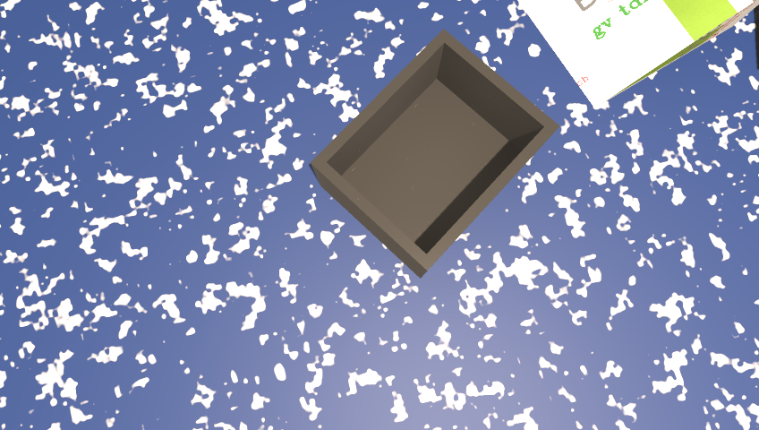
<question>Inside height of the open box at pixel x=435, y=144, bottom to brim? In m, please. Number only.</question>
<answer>0.043</answer>
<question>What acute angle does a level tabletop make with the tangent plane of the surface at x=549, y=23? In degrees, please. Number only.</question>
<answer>26</answer>
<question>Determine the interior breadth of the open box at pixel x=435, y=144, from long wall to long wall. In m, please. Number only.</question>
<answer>0.068</answer>
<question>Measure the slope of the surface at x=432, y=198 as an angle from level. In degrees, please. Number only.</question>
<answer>0</answer>
